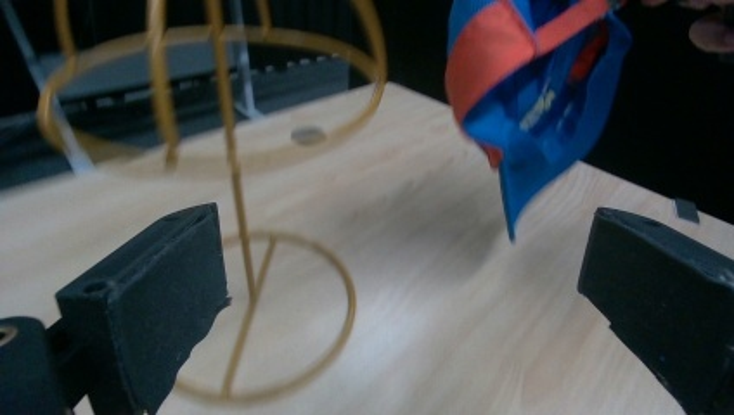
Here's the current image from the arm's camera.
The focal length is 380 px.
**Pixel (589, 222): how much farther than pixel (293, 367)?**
15.4 centimetres

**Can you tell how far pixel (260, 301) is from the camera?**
30.3 centimetres

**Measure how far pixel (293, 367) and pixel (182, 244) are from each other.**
21.6 centimetres

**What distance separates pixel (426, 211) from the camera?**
41.1 centimetres

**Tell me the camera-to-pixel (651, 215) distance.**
43.2 centimetres

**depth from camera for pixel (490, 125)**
26.1 centimetres

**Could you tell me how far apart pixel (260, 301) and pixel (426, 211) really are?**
19.9 centimetres

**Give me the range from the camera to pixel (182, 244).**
7.1 centimetres

